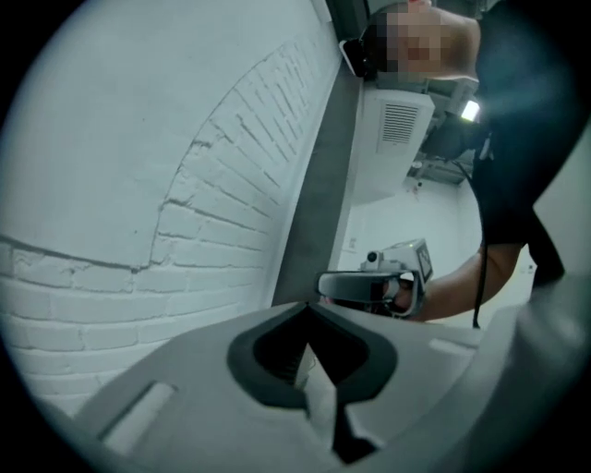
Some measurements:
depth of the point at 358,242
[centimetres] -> About 250.8 cm from the camera.
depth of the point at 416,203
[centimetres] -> About 229.3 cm from the camera.
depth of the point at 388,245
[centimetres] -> About 232.1 cm from the camera.
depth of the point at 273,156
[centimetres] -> About 42.9 cm from the camera.
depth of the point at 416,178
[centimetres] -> About 234.1 cm from the camera.
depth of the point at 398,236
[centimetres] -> About 229.6 cm from the camera.
